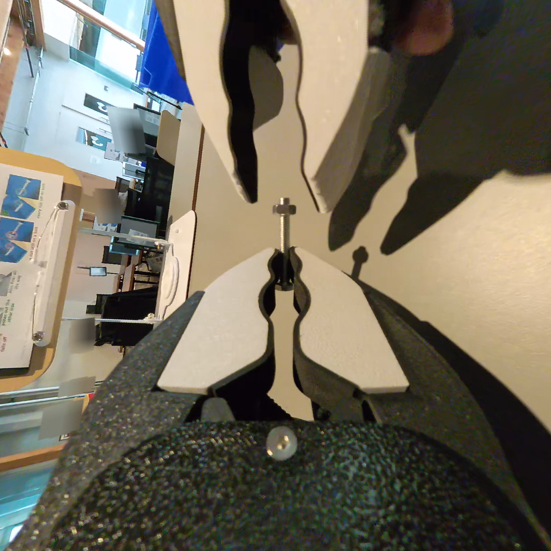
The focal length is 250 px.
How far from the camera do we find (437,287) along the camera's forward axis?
111 millimetres

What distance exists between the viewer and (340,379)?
0.066 m

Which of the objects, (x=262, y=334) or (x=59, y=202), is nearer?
(x=262, y=334)

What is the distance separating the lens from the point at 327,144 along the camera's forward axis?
0.281ft

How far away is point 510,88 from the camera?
0.098 metres

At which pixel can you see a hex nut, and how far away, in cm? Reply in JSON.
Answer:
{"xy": [283, 208], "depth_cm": 11.5}

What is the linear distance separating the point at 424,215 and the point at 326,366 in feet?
0.310

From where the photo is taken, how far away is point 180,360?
7.1cm

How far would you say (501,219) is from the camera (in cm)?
9.5

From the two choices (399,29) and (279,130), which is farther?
(279,130)

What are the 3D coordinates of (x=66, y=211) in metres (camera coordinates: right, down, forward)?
(-0.308, -0.094, 0.384)

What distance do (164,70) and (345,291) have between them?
0.354 metres

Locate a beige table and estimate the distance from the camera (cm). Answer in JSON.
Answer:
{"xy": [472, 264], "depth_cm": 10.1}

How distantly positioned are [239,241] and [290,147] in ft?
0.348

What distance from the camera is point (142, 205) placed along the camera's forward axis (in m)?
2.389

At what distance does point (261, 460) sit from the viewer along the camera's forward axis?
48 mm

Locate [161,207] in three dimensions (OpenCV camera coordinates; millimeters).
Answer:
(-1054, -629, 2378)

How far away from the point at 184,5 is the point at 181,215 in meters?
0.395

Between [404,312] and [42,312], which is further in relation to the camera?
[42,312]
